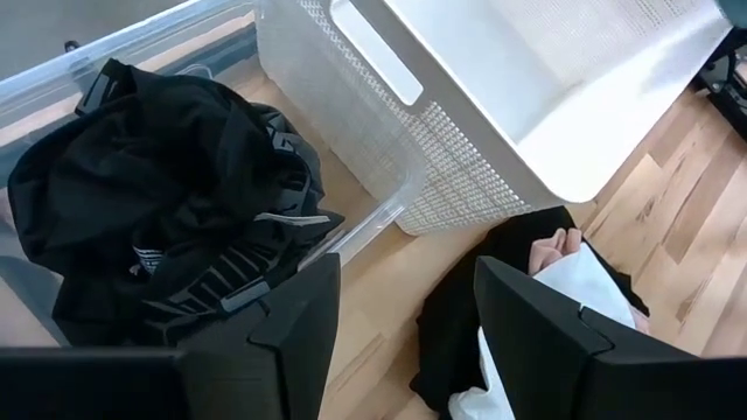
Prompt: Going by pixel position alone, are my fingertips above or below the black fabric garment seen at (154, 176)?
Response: In the camera image, the fingertips are below the black fabric garment seen at (154, 176).

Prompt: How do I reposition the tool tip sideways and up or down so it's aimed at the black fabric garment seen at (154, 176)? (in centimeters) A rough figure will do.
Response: Left by 13 centimetres / up by 1 centimetre.

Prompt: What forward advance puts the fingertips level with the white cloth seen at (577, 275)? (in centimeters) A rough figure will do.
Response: Around 23 centimetres.

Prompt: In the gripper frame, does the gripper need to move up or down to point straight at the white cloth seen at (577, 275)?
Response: It's down in the gripper's frame.

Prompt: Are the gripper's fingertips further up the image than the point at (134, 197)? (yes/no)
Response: No.

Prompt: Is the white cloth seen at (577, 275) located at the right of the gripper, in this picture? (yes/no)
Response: Yes.

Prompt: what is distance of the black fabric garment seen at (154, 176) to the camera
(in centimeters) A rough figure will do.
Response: Around 20 centimetres.

